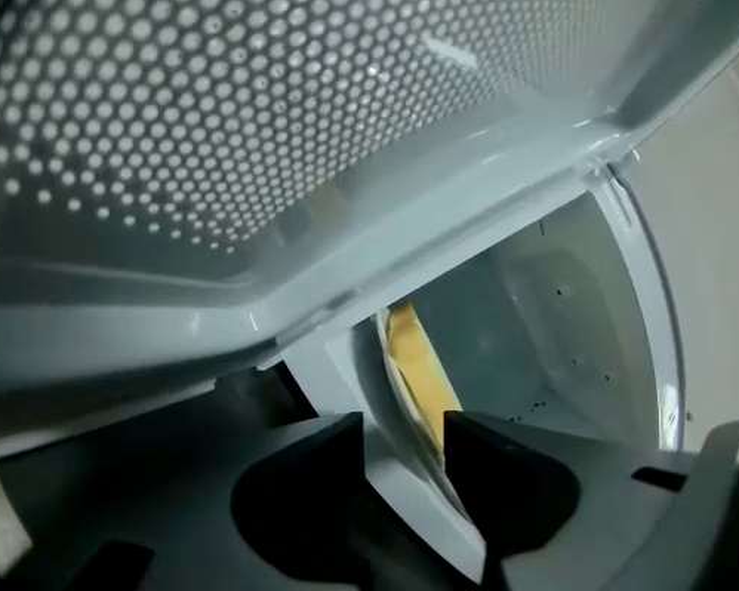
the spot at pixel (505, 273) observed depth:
28.3 centimetres
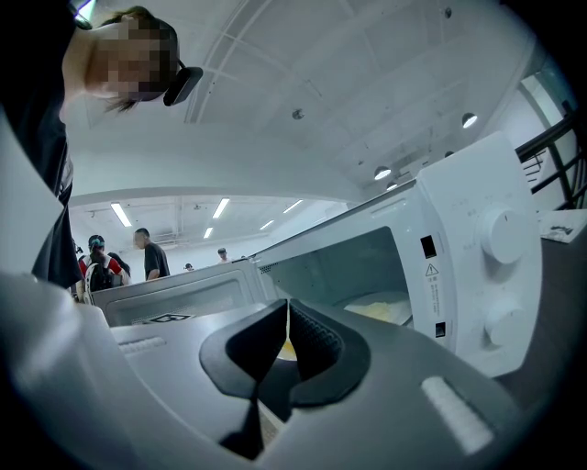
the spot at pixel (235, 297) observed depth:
28.1 centimetres
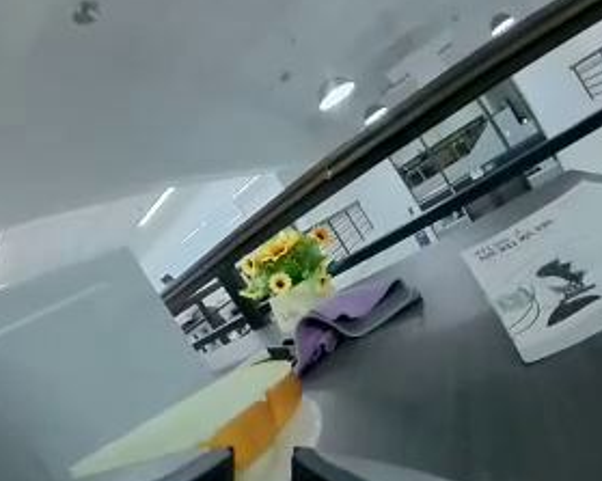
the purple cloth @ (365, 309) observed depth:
43.4 centimetres
